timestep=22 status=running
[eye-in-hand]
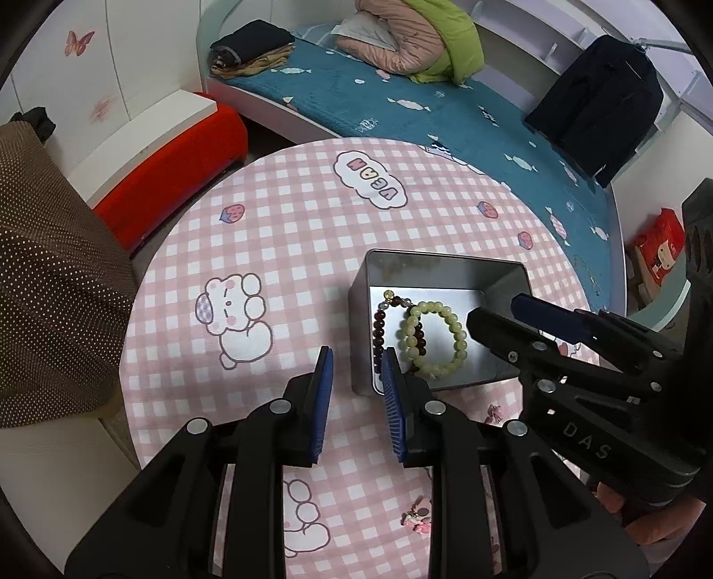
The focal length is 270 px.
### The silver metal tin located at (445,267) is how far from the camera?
~20.7 centimetres.

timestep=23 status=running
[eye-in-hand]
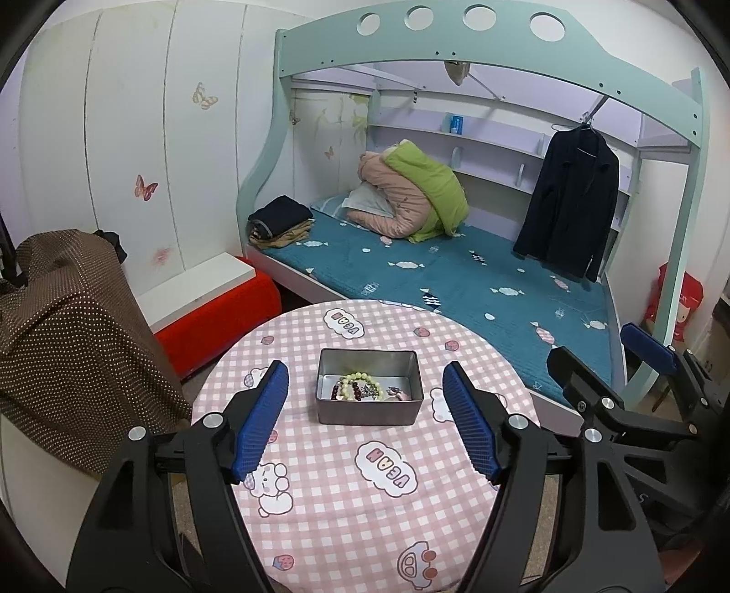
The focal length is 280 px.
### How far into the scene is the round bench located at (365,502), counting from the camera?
~28.2 centimetres.

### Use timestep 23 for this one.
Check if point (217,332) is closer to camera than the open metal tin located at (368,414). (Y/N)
N.

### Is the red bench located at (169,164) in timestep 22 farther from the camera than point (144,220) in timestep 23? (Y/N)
N.

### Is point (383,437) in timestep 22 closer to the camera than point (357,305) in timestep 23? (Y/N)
Y.

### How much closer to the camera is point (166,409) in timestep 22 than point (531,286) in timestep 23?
107.9 centimetres.

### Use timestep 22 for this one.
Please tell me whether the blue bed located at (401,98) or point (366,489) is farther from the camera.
The blue bed located at (401,98).

